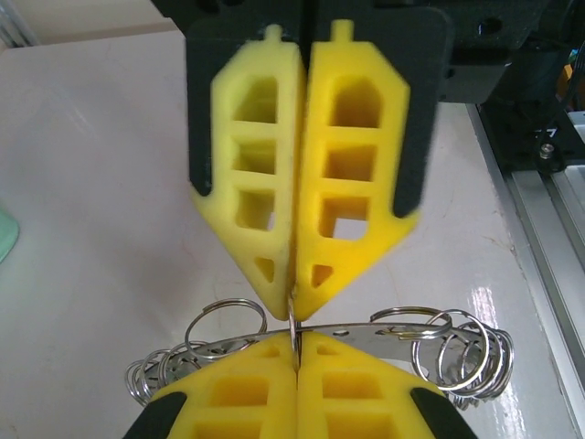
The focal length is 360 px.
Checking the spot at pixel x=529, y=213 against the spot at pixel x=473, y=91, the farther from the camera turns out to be the spot at pixel x=529, y=213.
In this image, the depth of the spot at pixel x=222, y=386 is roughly 0.070m.
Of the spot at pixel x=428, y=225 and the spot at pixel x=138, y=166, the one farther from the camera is the spot at pixel x=138, y=166.
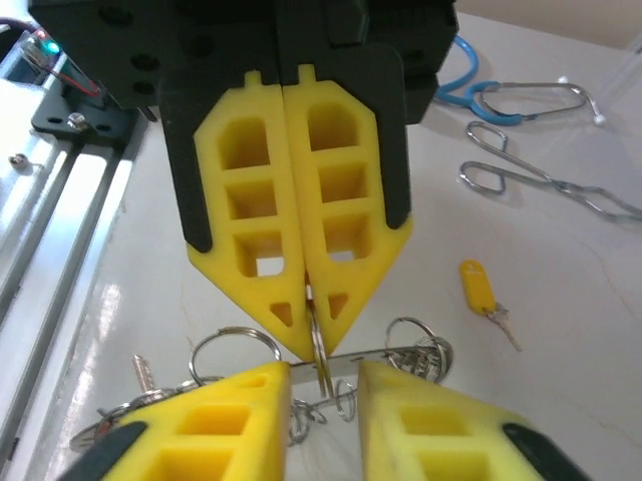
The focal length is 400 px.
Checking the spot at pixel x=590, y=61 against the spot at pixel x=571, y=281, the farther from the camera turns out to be the spot at pixel x=590, y=61.
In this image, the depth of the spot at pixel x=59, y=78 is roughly 0.319m.
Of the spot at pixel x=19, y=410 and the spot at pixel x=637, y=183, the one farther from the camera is the spot at pixel x=637, y=183.
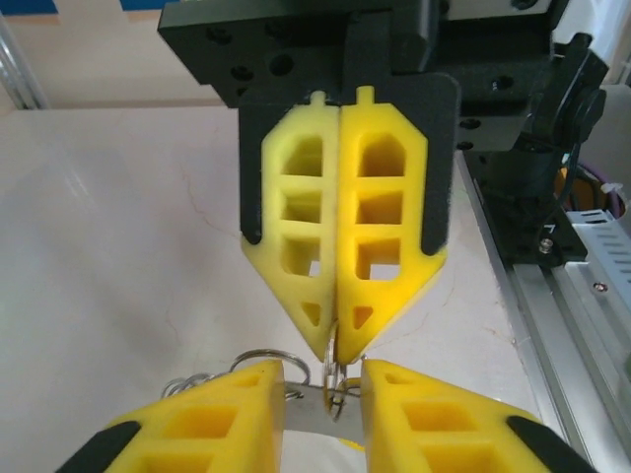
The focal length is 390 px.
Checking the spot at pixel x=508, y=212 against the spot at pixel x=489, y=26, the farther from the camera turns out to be the spot at pixel x=508, y=212.
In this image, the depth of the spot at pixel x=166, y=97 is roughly 0.690m.
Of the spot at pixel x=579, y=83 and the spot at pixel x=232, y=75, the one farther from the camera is the spot at pixel x=579, y=83.
